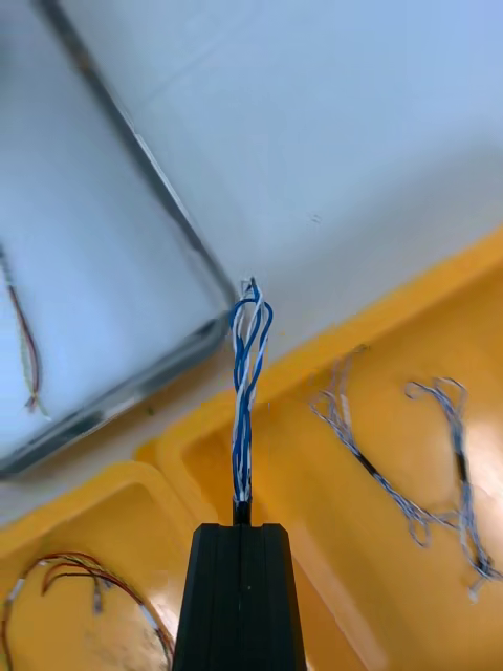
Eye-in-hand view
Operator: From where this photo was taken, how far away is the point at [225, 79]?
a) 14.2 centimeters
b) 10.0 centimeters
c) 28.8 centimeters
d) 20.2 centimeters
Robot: c
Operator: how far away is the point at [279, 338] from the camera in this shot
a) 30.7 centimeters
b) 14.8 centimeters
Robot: a
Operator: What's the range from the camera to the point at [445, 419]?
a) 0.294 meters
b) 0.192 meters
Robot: a
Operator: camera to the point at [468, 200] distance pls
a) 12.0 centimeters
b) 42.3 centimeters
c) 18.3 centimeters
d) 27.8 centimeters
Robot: d
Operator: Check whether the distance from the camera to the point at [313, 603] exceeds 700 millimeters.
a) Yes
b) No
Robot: b
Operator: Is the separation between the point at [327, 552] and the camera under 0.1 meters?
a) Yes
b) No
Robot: b
